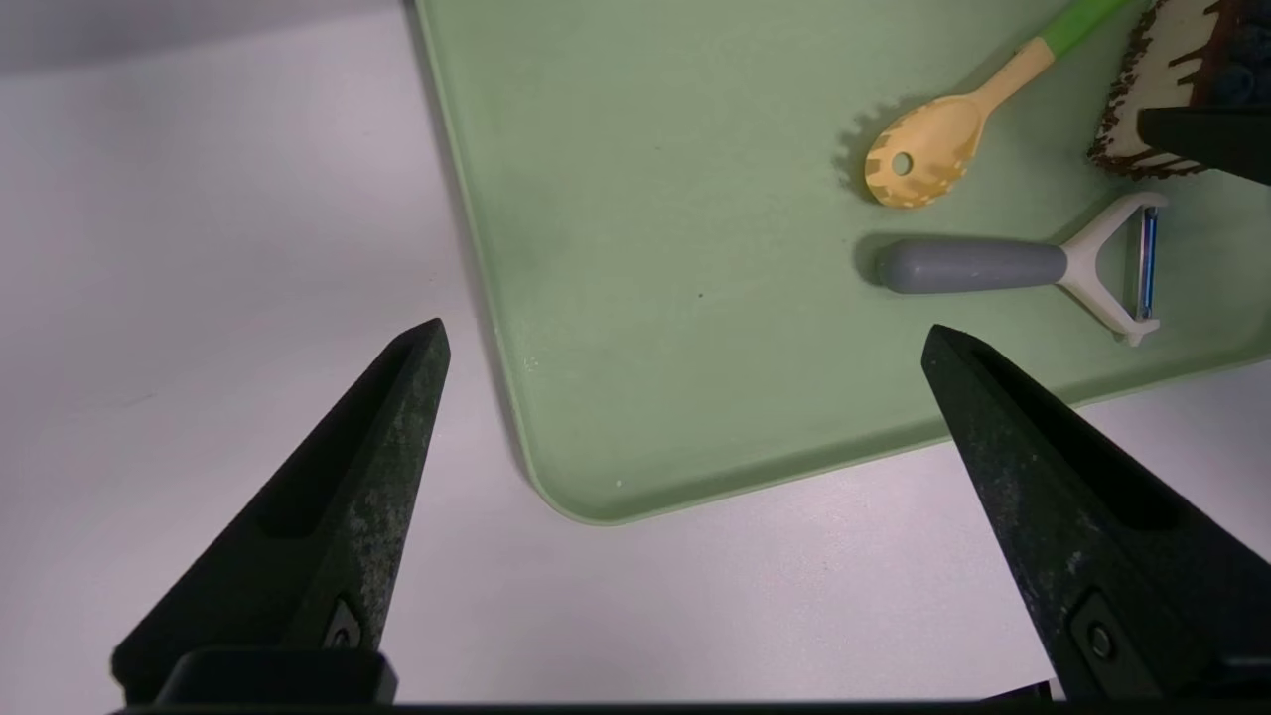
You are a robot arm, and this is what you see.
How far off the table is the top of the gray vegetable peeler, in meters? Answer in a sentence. Its top is 0.022 m up.
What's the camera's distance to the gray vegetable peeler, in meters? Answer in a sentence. Its depth is about 0.268 m.
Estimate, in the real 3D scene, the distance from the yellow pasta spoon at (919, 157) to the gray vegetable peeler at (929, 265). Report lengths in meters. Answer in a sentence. I get 0.050 m.
